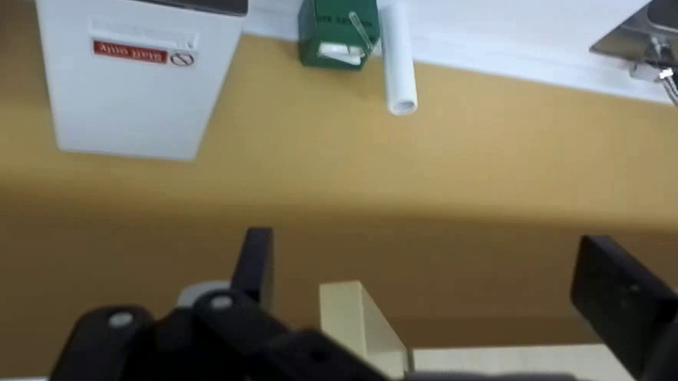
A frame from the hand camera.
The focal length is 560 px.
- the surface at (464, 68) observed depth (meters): 1.19
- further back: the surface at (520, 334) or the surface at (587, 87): surface at (587, 87)
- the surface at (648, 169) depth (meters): 1.31
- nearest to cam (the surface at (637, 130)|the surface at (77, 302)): surface at (77, 302)
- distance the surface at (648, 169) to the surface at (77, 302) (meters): 1.22
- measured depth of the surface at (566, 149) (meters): 1.23
